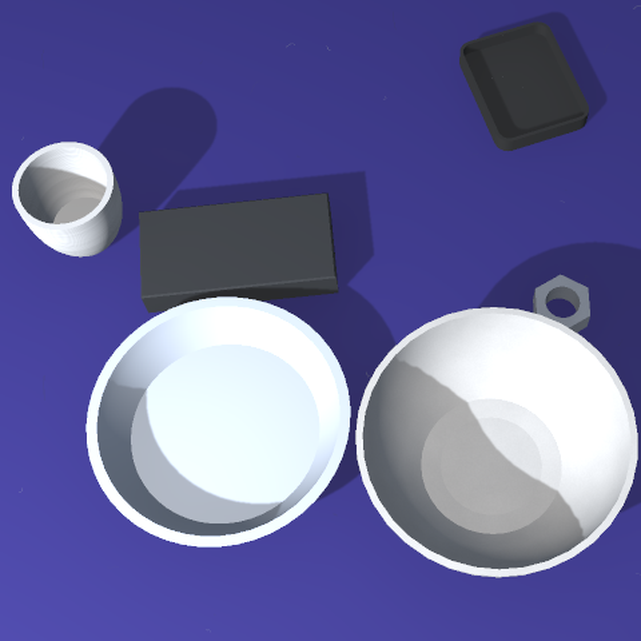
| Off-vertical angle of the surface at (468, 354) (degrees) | 31 |
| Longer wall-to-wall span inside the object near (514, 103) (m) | 0.063 |
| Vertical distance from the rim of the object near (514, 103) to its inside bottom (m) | 0.008 |
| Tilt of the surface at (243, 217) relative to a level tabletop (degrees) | 0 |
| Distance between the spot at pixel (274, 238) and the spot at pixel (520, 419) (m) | 0.149 |
